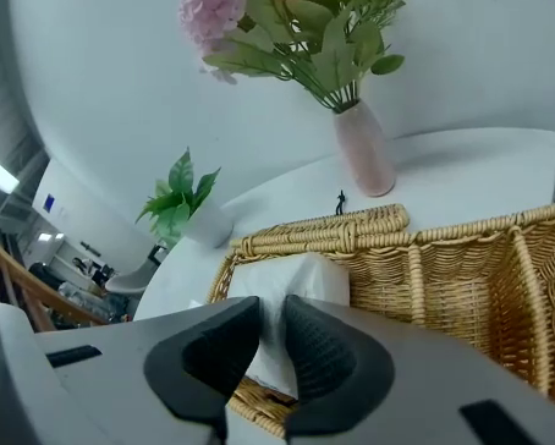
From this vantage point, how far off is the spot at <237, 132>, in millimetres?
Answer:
376 mm
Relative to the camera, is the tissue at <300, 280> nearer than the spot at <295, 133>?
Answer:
yes
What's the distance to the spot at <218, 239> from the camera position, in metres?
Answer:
0.390 m
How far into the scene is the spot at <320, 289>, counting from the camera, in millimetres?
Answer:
123 mm
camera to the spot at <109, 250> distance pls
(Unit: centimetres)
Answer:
215.1 cm
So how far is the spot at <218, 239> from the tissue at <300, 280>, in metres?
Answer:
0.306 m
